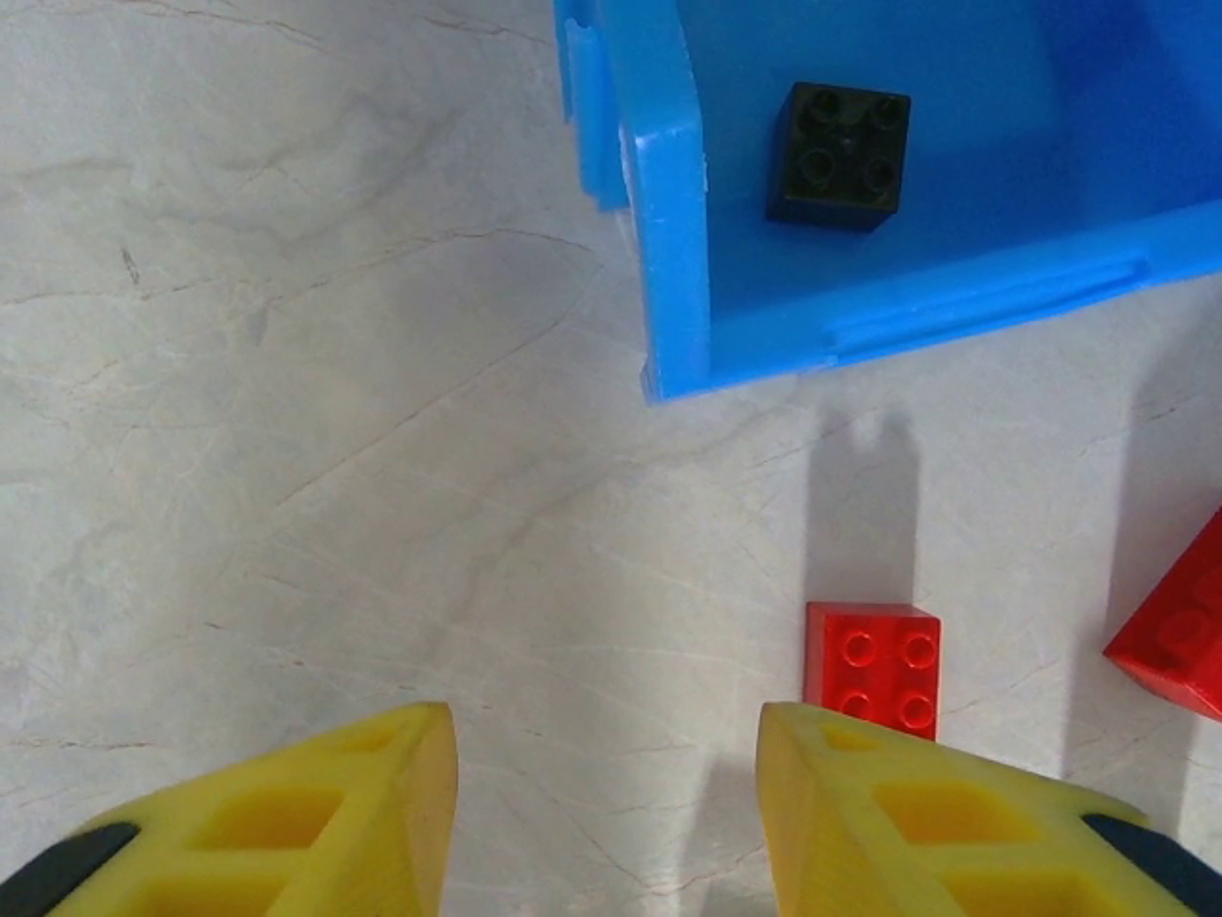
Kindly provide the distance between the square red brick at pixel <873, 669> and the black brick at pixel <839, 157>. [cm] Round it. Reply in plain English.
Best guess: 14 cm.
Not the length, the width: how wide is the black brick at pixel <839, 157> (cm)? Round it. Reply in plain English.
My estimate is 3 cm.
